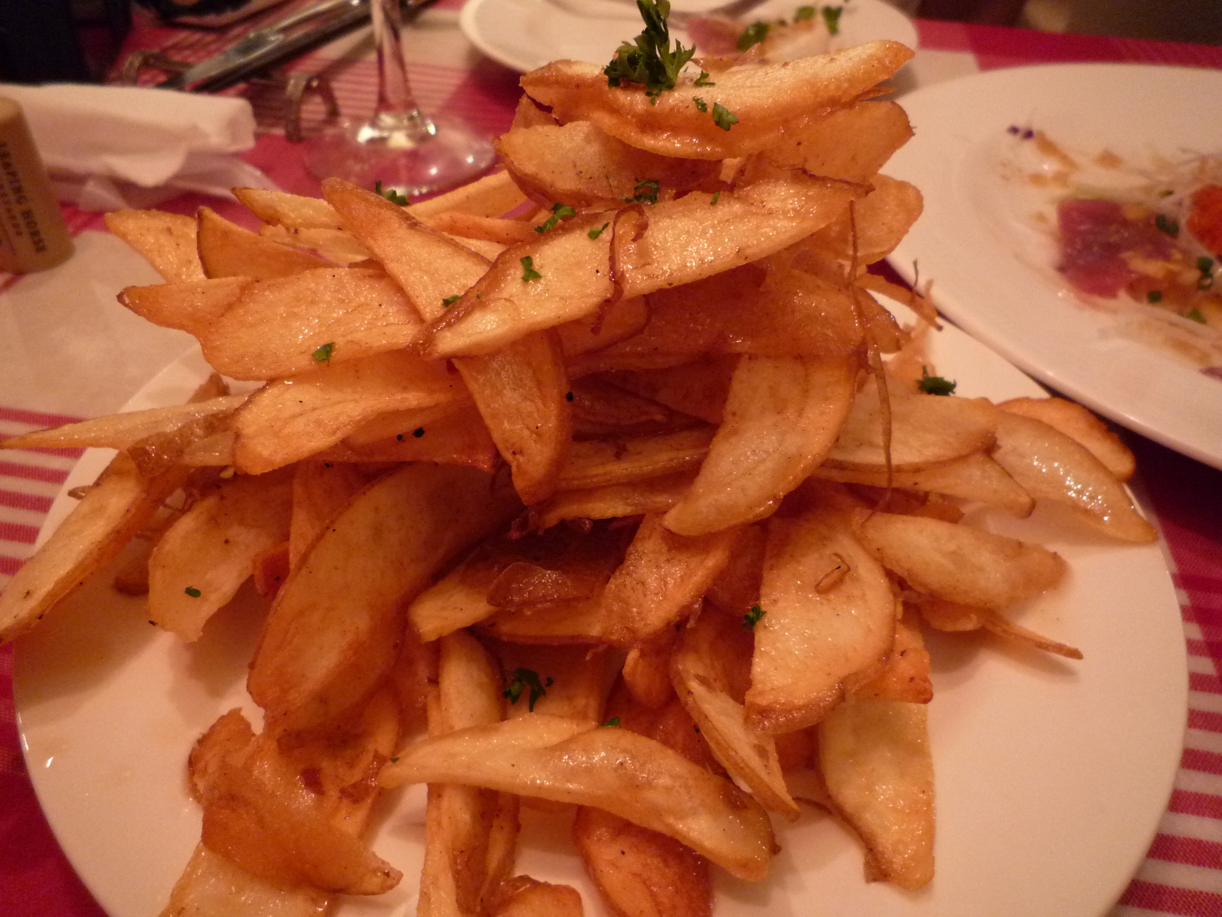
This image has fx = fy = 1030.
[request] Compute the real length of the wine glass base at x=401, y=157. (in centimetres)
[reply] 8.2
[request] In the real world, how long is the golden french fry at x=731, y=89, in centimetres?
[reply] 7.1
